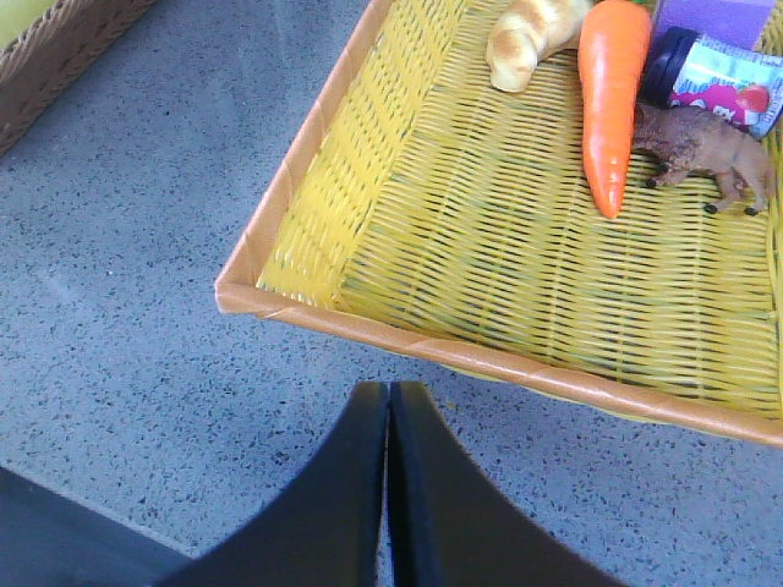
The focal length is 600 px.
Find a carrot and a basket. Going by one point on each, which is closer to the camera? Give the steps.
Carrot: at (616, 27), depth ≈ 36.1 cm
Basket: at (75, 31), depth ≈ 40.3 cm
Depths: 36.1 < 40.3
Answer: carrot
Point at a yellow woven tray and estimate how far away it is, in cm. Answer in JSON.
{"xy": [425, 225], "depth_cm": 33.5}
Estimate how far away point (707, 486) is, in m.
0.273
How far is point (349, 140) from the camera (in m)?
0.314
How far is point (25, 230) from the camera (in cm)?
35.2
